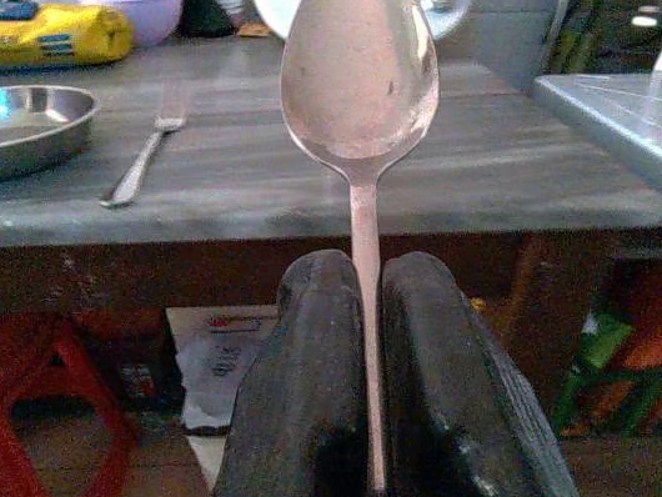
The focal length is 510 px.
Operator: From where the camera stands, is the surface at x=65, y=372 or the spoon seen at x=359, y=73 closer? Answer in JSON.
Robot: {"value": "spoon seen at x=359, y=73"}
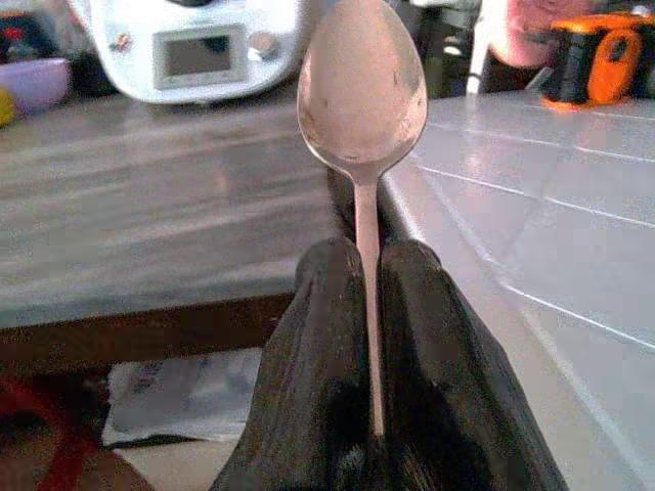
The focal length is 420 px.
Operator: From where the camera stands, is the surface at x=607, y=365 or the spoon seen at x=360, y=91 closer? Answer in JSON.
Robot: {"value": "spoon seen at x=360, y=91"}
